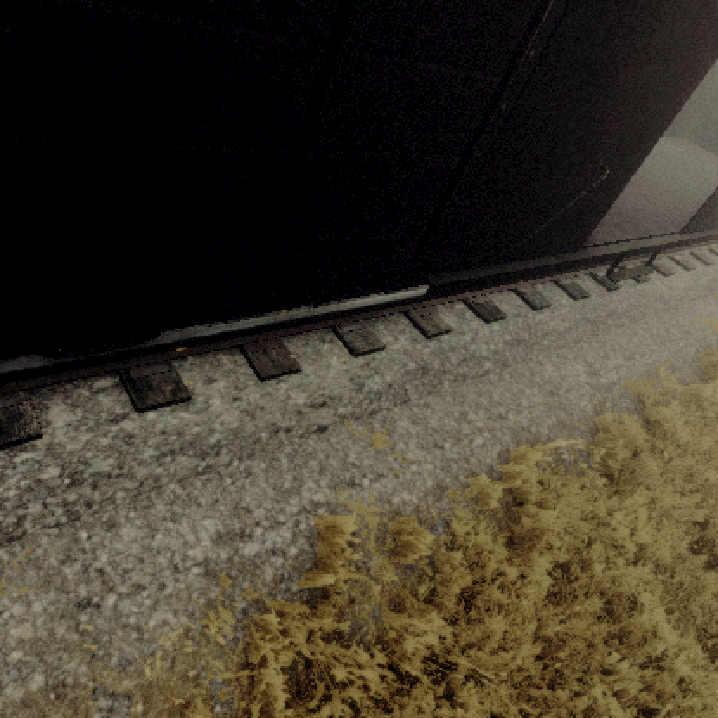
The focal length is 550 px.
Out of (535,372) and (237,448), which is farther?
(535,372)

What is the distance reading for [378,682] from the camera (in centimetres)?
347

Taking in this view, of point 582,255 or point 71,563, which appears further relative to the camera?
point 582,255

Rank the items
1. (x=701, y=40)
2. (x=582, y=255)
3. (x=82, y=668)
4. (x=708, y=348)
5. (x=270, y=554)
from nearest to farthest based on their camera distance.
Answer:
(x=82, y=668), (x=270, y=554), (x=701, y=40), (x=582, y=255), (x=708, y=348)

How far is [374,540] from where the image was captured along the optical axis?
4312 mm

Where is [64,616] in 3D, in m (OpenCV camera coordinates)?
(-1.64, 1.42, 3.14)

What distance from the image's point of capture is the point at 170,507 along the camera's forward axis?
3801mm

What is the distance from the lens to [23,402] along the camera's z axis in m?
3.71

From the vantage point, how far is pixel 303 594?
12.7 ft

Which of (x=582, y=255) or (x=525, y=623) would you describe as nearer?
(x=525, y=623)

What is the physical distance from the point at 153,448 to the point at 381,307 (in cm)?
285

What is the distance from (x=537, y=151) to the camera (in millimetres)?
3991

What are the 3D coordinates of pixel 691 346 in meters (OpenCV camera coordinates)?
(5.03, -0.22, 8.57)

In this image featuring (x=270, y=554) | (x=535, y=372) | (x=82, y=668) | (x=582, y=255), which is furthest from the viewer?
(x=535, y=372)

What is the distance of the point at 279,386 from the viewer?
4729 mm

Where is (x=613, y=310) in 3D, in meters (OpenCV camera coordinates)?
(3.74, -0.75, 8.26)

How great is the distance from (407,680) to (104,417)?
2779mm

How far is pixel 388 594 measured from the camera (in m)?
4.26

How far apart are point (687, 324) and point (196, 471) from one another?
837 cm

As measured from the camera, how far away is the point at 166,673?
3.26 metres

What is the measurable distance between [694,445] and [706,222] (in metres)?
3.41

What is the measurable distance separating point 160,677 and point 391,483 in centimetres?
214

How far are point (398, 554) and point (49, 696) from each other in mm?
2363
